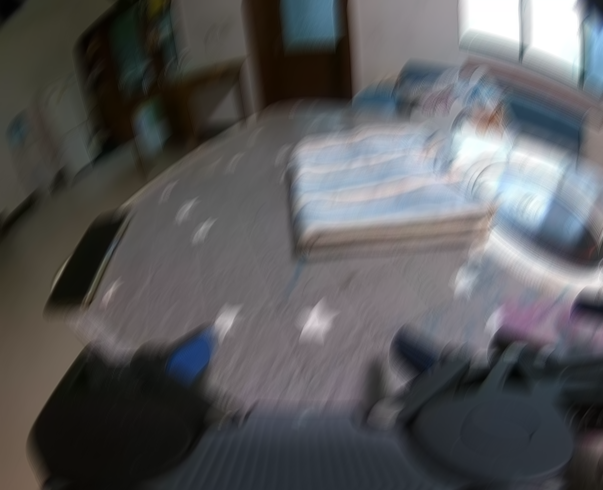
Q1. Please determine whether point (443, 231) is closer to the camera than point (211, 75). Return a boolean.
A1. true

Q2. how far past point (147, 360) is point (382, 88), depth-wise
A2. approximately 52.3 in

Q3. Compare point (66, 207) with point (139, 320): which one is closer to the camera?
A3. point (139, 320)

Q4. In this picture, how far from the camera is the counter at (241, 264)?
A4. approximately 9.7 in

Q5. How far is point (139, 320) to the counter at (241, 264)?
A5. approximately 4.1 in

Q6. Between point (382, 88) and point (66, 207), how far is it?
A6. approximately 121.6 in

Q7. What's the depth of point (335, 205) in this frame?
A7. approximately 10.6 in

